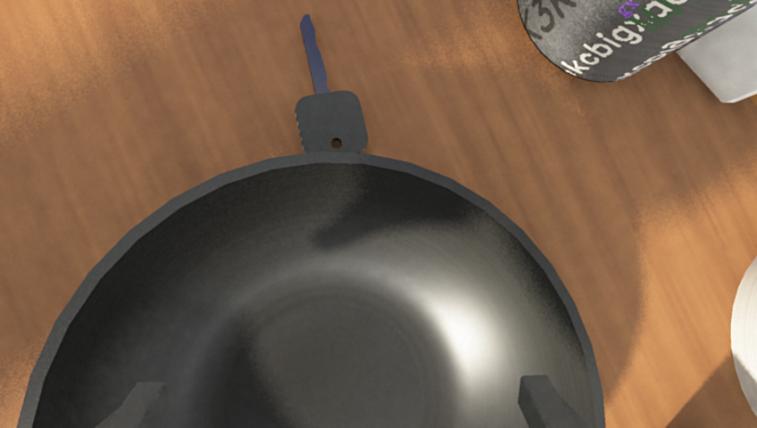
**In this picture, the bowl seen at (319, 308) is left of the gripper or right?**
left

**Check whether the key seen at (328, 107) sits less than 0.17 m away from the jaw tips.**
Yes

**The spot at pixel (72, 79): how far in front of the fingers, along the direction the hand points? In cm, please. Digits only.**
7.4

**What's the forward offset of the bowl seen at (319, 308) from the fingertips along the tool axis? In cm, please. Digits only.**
5.0

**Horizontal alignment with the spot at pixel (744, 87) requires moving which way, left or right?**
right

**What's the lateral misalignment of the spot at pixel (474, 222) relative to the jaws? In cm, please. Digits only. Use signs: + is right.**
3.6

